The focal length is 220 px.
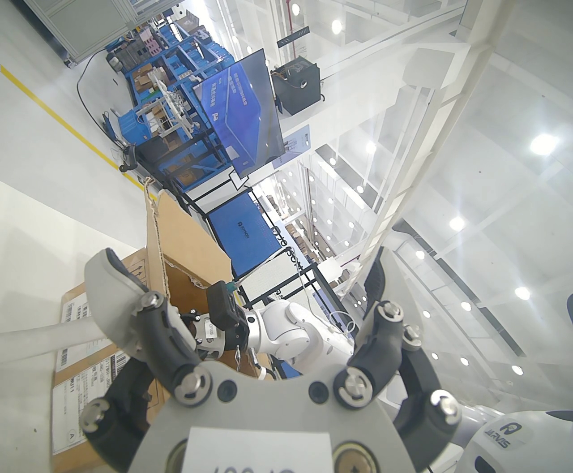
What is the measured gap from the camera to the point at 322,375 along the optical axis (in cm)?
6.3

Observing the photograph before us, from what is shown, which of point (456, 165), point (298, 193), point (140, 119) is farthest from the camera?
point (298, 193)

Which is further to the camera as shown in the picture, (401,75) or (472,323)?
(472,323)

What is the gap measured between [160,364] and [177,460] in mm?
29

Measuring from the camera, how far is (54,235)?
0.36m

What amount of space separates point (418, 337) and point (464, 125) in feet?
15.49

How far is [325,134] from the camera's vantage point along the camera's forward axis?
330.7cm

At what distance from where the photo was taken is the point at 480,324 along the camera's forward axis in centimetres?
446.8

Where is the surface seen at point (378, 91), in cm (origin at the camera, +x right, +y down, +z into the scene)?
(150.9, -215.1, 297.4)

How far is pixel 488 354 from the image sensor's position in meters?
4.55

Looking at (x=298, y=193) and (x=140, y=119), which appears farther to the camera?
(x=298, y=193)

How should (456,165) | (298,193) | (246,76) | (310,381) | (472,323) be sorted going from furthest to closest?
(298,193) → (472,323) → (456,165) → (246,76) → (310,381)

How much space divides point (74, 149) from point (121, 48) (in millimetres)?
3718

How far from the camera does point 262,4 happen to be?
168.87 inches

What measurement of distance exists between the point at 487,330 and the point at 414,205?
315.5 cm

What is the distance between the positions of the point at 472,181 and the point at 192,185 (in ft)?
15.16

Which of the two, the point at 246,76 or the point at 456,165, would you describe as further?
the point at 456,165

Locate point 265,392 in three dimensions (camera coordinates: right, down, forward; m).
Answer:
(-0.002, 0.043, 0.059)

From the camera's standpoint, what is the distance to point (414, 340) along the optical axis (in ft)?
0.26

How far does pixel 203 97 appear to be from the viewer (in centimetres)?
201.4

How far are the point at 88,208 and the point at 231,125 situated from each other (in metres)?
1.53

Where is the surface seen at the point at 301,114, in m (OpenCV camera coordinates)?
(0.399, -1.784, 2.988)

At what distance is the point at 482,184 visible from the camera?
3.31 m
